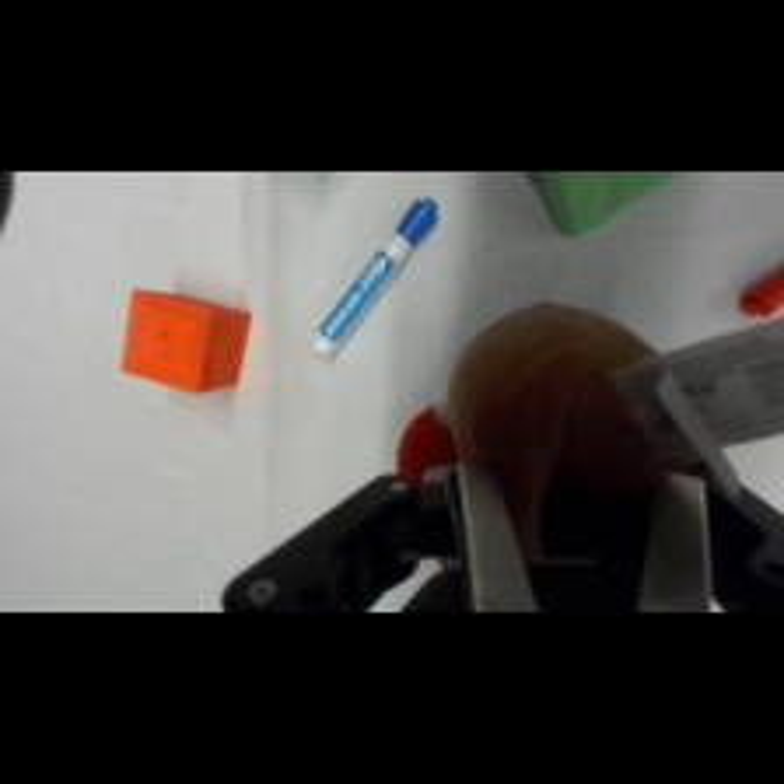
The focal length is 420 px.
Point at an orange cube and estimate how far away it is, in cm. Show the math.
Position in the image: (183, 341)
Opposite edges: (175, 386), (192, 300)
Size in pixels = sqrt((192 - 175)^2 + (386 - 300)^2) = 88 px
Actual size: about 5.6 cm
Depth = focal length * actual size / size in pixels = 420 * 5.6 / 88 = 26.7 cm
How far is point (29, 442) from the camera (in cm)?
35.6
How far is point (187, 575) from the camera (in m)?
0.354
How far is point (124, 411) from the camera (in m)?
0.339
